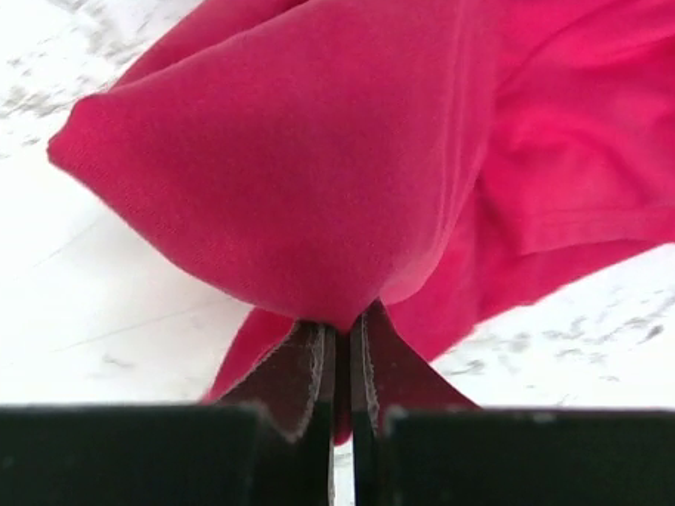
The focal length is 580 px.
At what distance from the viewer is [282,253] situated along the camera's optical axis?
12.7 centimetres

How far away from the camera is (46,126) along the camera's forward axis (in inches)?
8.44

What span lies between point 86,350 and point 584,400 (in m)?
0.289

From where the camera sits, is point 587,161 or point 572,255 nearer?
point 587,161

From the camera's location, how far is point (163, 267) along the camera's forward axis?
246mm

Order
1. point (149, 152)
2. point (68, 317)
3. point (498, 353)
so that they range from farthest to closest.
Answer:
point (498, 353) > point (68, 317) > point (149, 152)

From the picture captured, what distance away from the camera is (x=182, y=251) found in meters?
0.127

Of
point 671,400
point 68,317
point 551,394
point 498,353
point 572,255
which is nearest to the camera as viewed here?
point 68,317

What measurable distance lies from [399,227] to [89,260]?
0.502 ft

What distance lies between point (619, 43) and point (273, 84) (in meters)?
0.217

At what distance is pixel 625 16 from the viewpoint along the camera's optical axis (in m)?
0.270

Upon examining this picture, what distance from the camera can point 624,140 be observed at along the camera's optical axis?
0.881 feet

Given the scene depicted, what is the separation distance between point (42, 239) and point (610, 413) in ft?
0.764

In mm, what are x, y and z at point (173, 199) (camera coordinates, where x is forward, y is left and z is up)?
(125, 35, 12)

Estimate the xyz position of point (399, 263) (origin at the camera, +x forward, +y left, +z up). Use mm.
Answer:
(132, -14, -2)

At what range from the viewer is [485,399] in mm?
332

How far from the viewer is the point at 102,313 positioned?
24.3 centimetres

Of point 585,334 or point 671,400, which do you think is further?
point 671,400

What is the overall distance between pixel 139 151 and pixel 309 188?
0.123 feet

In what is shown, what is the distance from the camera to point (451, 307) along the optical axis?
0.900ft

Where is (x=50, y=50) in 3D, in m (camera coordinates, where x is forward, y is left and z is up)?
(0.207, 0.104, 0.074)

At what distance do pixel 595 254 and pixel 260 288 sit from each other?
0.238m

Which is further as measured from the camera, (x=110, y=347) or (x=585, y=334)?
(x=585, y=334)
